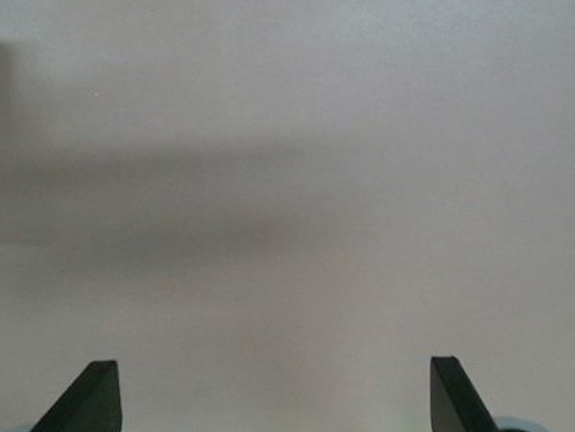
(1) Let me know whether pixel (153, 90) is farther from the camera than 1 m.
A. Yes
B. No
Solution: B
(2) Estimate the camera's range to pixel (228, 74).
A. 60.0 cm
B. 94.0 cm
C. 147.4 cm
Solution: A
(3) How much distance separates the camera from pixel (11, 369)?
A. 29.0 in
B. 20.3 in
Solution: A
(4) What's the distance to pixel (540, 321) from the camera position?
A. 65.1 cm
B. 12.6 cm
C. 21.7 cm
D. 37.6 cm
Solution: A
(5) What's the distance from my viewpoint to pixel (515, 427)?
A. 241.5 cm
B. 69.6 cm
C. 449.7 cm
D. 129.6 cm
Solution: B
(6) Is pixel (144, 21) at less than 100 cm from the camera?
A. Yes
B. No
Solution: A
